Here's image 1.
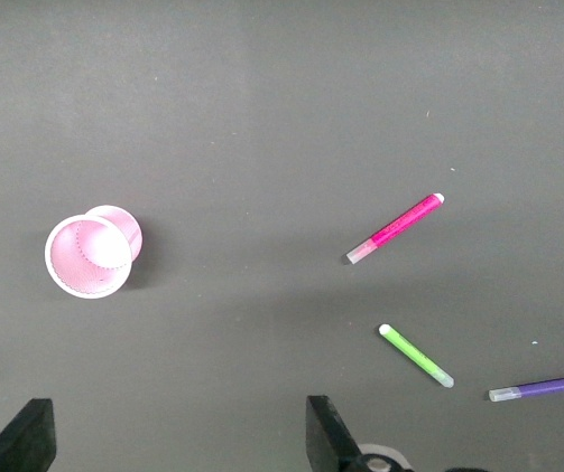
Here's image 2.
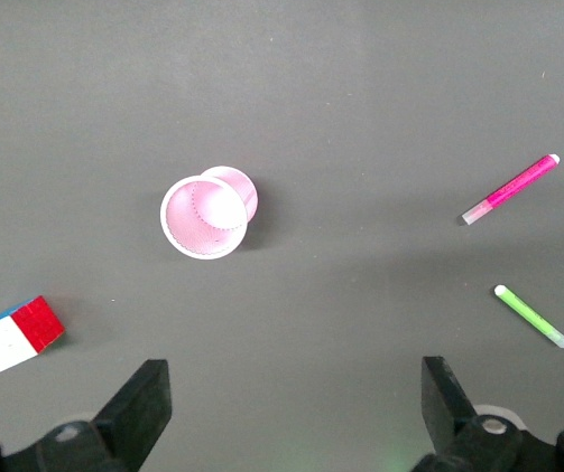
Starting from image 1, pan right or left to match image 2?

left

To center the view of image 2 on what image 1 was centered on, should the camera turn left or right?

right

